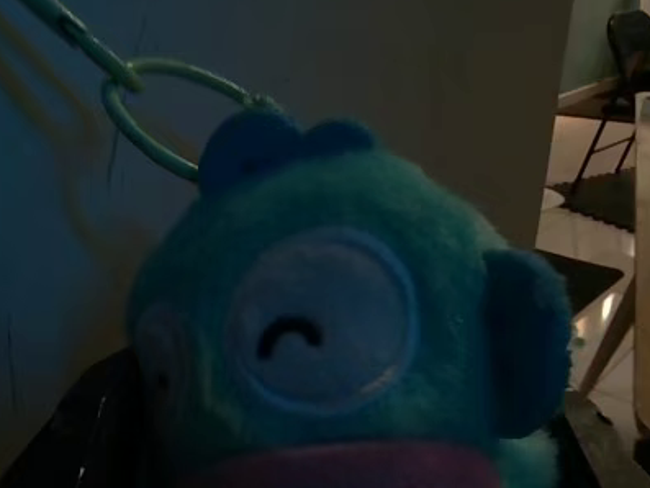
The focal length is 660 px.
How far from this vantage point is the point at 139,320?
0.295 ft

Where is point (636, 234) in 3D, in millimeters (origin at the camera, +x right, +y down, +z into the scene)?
(296, -8, 655)

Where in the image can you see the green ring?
(169,108)

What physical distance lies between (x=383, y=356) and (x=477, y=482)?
1.7 cm

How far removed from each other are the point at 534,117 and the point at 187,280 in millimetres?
289

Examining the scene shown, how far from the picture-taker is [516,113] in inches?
12.71

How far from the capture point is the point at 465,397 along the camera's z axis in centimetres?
7.5

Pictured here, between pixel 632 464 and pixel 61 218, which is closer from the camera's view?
pixel 632 464

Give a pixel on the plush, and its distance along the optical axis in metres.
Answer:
[338,436], 0.071 metres

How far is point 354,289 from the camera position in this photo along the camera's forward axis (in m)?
0.08

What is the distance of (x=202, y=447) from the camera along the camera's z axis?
7.5 cm

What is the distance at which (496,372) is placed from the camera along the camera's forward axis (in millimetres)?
77

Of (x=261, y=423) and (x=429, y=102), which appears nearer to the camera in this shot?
(x=261, y=423)

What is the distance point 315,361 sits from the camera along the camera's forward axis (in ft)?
0.25

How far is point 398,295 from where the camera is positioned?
0.255ft

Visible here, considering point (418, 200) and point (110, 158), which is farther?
point (110, 158)

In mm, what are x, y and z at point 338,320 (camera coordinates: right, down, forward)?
(1, 9, 76)
